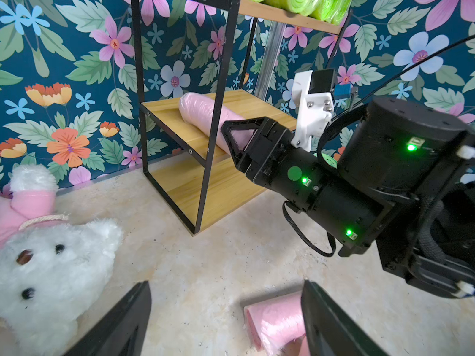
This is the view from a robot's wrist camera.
Input: Looking down the gripper's axis, how far ahead of the tips is the pink roll seen at (196, 105)? Round it.
Output: 11 inches.
Input: How far to the left or right of where the gripper is pointing is the pink roll seen at (196, 105)? Round it.
Output: 2 inches left.
